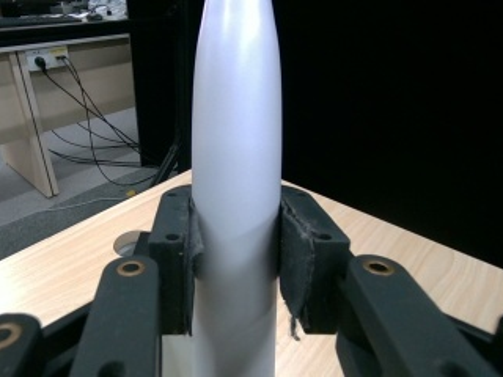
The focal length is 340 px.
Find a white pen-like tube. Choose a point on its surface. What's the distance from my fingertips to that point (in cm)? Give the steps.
Where the fingertips would meet: pixel (236, 208), depth ≈ 11.2 cm
White pen-like tube: pixel (236, 110), depth ≈ 8.2 cm
Forward = object depth − fingertip depth = 8.2 − 11.2 = -3.0 cm
Right of the fingertips ≈ -0.3 cm
Down from the fingertips ≈ -2.5 cm
Distance = √(forward² + right² + down²) = √((-3.0)² + (-0.3)² + (-2.5)²) = 3.9 cm
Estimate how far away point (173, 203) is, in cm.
9.2
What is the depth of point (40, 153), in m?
1.545
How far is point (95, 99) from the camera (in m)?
1.618
